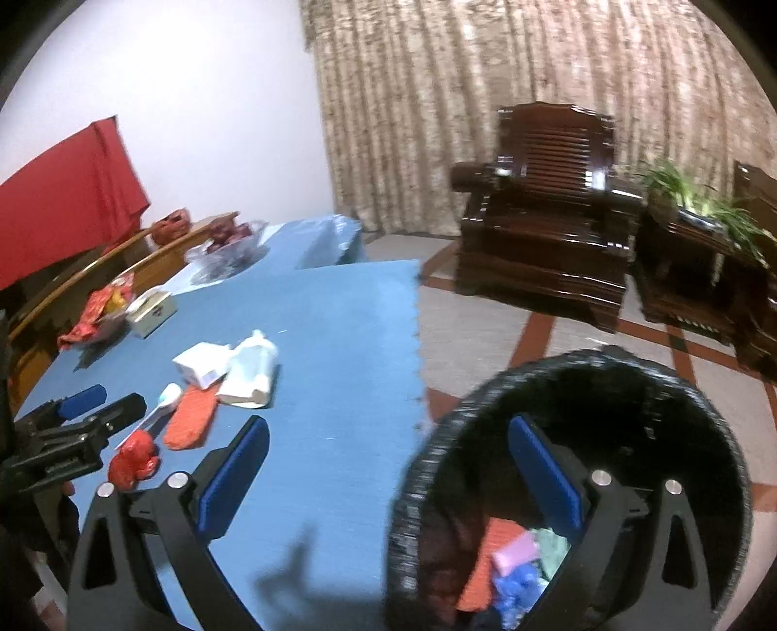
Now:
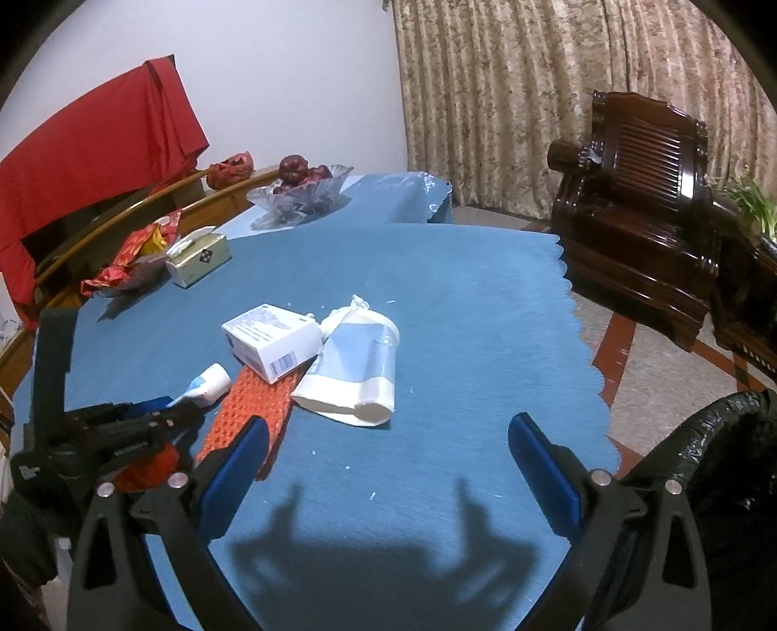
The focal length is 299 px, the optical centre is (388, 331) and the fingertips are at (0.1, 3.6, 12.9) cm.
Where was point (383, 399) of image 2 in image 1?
[263, 388]
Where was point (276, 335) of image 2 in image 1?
[204, 359]
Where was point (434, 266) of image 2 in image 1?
[318, 300]
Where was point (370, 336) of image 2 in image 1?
[256, 353]
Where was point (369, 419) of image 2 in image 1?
[258, 402]
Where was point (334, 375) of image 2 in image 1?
[238, 379]
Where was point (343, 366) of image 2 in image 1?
[243, 373]
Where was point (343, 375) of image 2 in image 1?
[243, 378]
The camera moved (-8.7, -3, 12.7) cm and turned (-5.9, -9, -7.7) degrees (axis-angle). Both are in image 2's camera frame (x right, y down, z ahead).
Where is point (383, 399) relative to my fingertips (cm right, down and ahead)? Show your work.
Same point in image 1: (263, 388)
Lens distortion: too large to triangulate
Depth ~ 18.1 cm
Right of the camera = (x - centre x) * depth / focal length = (383 - 388) * 18.1 / 299 = -0.3 cm
Down from the camera = (y - centre y) * depth / focal length = (399 - 331) * 18.1 / 299 = 4.1 cm
Offset = (right, down, depth) - fingertips = (-0.3, 4.1, 18.1) - (0.1, 3.6, 12.9) = (-0.4, 0.5, 5.2) cm
Between the fingers? no
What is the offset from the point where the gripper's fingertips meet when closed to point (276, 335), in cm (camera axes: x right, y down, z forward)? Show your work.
Same point in image 1: (204, 359)
Lens distortion: too large to triangulate
Depth ~ 21.8 cm
Right of the camera ~ -8.6 cm
Down from the camera ~ 0.3 cm
Offset = (right, down, depth) - fingertips = (-8.6, 0.3, 21.8) - (0.1, 3.6, 12.9) = (-8.7, -3.3, 8.9) cm
Between the fingers? no
